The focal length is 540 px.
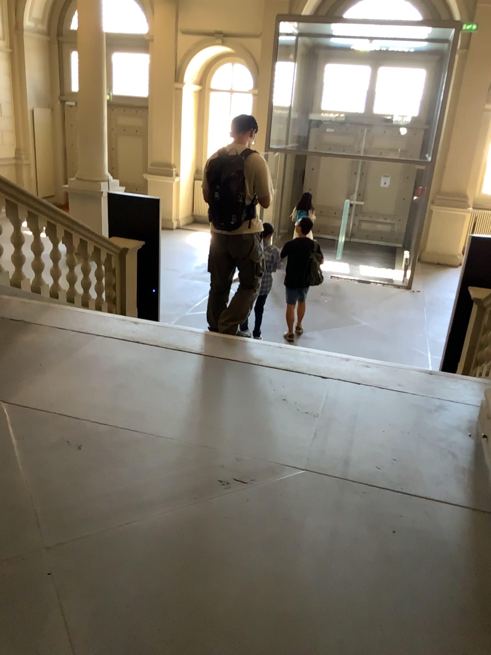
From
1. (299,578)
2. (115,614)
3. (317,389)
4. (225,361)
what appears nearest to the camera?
(115,614)

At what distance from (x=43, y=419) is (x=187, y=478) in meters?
0.86

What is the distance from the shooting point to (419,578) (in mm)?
1953

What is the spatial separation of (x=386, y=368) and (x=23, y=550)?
8.05 feet

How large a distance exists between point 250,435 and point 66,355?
1401 mm

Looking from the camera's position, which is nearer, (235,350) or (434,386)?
(434,386)

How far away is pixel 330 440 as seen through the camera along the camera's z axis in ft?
9.10

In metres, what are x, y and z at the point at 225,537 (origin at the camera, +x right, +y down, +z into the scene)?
(-0.07, 0.83, 2.07)

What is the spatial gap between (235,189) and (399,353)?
6.79 ft

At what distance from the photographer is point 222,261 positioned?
4164 mm

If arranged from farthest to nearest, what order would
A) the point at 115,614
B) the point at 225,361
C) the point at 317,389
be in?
1. the point at 225,361
2. the point at 317,389
3. the point at 115,614

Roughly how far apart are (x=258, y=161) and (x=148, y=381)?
1796mm

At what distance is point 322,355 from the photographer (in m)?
3.72

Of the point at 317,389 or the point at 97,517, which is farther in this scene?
the point at 317,389

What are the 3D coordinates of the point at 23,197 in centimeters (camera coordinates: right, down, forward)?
(-191, -106, 468)

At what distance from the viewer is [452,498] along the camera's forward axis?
7.79 ft

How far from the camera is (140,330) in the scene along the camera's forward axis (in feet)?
12.8

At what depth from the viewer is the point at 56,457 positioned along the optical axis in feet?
8.02

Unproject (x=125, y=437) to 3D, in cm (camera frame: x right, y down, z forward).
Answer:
(-58, 57, 266)

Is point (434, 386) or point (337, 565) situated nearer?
point (337, 565)

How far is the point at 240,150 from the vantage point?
3.81 m

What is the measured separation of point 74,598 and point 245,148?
9.90 feet

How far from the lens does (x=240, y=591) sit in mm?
1840
